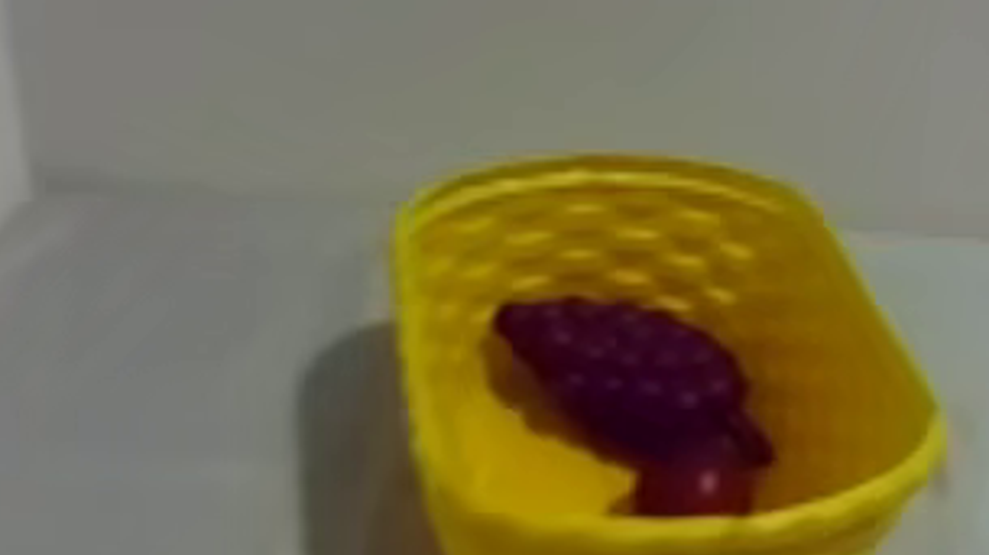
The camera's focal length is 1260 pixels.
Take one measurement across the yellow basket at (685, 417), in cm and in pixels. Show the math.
Actual span ≈ 18.3 cm
Edge pixels: (417, 455), (925, 385)
Apparent span = √((925 - 417)² + (455 - 385)²) = 513 px
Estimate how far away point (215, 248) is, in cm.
68.7
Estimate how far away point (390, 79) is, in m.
0.696
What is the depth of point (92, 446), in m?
0.558
